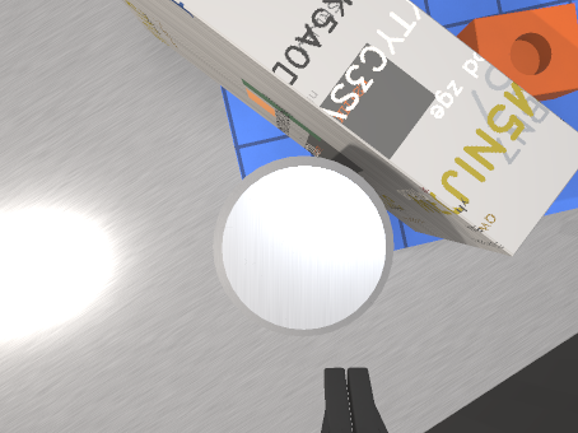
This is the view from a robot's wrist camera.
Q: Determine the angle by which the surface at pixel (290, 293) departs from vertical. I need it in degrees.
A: 90
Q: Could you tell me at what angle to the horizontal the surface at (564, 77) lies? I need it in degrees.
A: 0
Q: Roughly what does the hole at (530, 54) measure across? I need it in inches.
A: 1.0
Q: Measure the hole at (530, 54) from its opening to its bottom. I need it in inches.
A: 0.4
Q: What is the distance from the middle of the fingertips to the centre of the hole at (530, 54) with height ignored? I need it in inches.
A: 7.5
